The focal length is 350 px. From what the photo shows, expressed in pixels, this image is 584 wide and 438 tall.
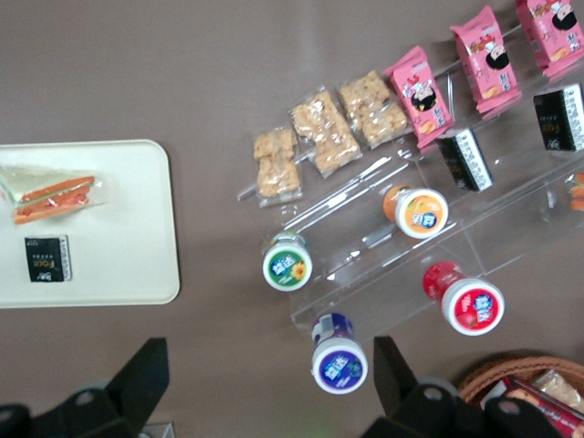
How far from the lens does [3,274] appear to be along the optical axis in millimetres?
585

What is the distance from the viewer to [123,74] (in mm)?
534

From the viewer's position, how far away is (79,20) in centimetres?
52.2

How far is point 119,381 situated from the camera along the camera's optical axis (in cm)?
10.6

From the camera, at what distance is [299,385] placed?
0.61 metres

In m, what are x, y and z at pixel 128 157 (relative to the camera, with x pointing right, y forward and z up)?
(-0.265, 0.552, 0.098)

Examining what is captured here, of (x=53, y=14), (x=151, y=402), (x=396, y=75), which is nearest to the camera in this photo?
(x=151, y=402)

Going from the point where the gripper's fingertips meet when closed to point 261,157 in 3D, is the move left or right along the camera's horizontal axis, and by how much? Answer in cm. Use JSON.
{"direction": "left", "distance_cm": 4.1}

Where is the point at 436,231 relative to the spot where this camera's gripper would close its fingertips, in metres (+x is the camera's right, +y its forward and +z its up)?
(0.168, 0.239, 0.040)

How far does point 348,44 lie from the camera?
520mm

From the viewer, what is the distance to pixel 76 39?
0.53m

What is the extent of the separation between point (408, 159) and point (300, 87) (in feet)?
0.65

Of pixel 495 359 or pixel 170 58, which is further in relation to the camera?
pixel 495 359

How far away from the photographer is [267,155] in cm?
51.8

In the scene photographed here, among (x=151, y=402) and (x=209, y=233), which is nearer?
(x=151, y=402)

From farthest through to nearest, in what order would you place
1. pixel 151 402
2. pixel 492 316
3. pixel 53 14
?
pixel 53 14
pixel 492 316
pixel 151 402

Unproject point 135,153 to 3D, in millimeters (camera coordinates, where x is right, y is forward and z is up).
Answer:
(-253, 551, 104)

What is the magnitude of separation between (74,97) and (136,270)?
289mm

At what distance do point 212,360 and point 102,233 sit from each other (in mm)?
283

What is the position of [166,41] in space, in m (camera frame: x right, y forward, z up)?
(-0.195, 0.525, 0.268)

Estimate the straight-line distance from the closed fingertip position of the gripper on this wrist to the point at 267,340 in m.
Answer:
0.47

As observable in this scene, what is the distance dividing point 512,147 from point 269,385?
21.99 inches

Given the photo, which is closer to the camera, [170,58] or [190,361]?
[170,58]

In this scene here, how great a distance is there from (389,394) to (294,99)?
486 mm

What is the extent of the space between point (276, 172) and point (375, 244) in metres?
0.20

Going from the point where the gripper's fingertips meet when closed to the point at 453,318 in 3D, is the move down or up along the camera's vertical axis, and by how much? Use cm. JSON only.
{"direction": "down", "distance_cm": 4.5}

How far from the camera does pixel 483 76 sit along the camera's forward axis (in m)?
0.46
